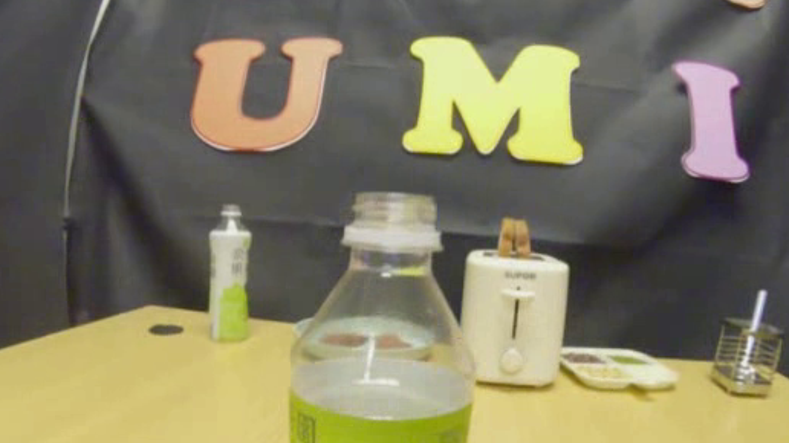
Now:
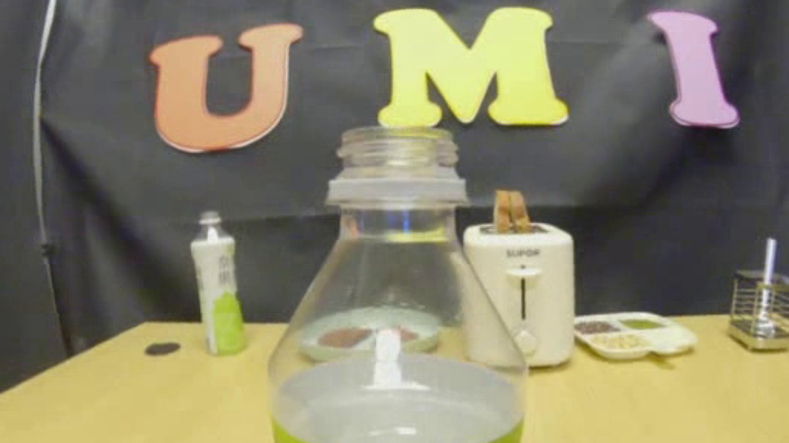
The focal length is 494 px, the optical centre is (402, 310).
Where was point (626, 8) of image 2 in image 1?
[653, 56]
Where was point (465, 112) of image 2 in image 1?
[485, 143]
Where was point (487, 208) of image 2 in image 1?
[491, 235]
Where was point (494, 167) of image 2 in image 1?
[504, 198]
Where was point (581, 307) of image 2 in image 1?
[570, 337]
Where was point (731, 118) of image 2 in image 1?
[741, 173]
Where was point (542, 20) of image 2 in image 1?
[570, 61]
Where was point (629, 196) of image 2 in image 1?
[631, 239]
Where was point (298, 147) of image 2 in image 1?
[323, 158]
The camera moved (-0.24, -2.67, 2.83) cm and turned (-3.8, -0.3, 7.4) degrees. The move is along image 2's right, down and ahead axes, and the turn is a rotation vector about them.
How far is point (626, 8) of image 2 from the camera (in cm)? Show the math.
Match in image 1: (653, 56)
Lens distortion: too large to triangulate
Depth ~ 70.3 cm
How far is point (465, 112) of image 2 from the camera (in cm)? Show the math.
Match in image 1: (485, 143)
Lens distortion: too large to triangulate
Depth ~ 78.3 cm
